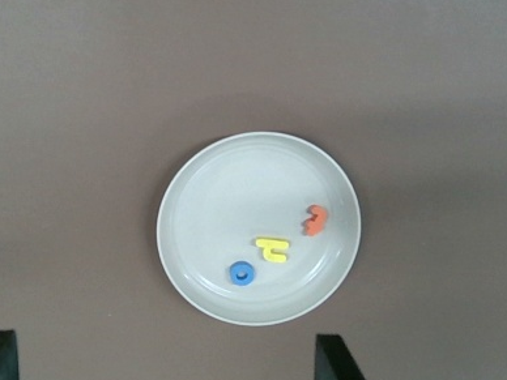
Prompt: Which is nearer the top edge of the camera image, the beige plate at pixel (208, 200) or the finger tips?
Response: the beige plate at pixel (208, 200)

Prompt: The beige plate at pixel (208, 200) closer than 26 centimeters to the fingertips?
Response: nope

